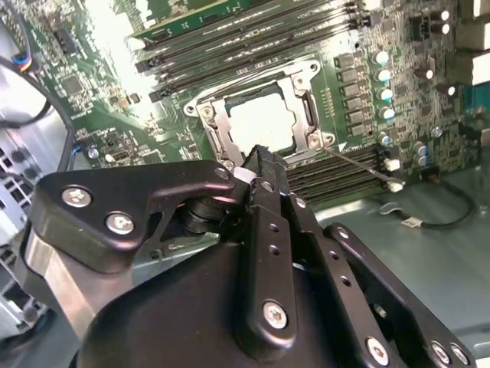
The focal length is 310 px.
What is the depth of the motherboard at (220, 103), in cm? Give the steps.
Actual size ~ 30.5 cm
Opposite edges: (63, 103), (478, 103)
Size in pixels = 478 - 63 = 415 px
Depth = focal length * actual size / size in pixels = 310 * 30.5 / 415 = 22.8 cm
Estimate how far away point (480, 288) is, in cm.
16.7
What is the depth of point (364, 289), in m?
0.103
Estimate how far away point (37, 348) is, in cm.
23.9
